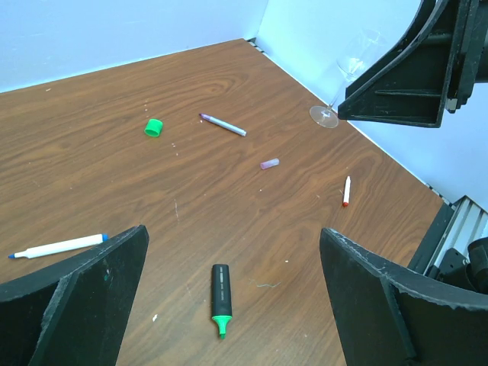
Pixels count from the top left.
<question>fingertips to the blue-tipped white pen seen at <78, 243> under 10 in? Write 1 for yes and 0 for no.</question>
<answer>0</answer>
